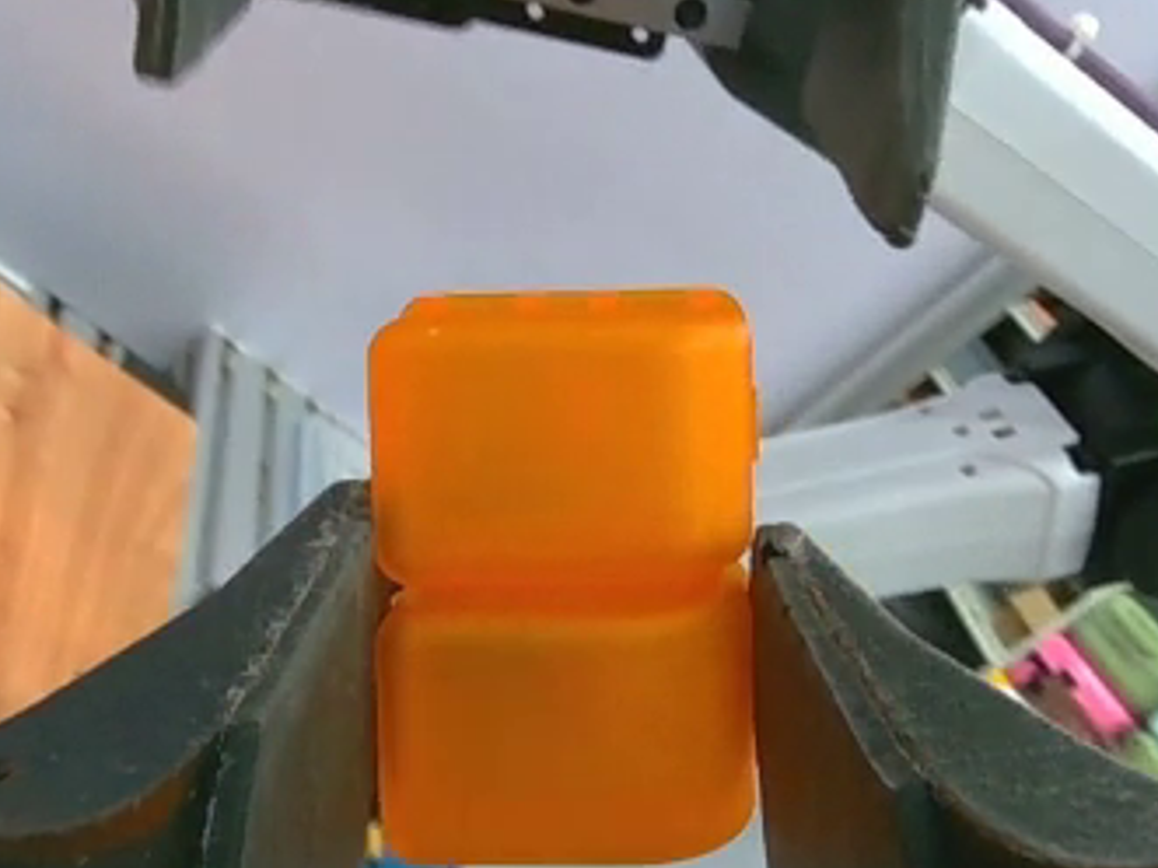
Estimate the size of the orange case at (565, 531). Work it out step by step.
True span ≈ 5.4 cm
Edge pixels: (565, 295), (565, 862)
Span in pixels = 862 - 295 = 567 px
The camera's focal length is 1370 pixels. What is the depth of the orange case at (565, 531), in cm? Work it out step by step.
Distance from the camera = focal length * true span / span in pixels = 1370 * 5.4 / 567 = 13.0 cm
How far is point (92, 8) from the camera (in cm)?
64.6
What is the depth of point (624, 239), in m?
0.759
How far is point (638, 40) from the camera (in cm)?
25.1
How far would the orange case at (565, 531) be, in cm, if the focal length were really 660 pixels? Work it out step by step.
Distance from the camera = focal length * true span / span in pixels = 660 * 5.4 / 567 = 6.3 cm
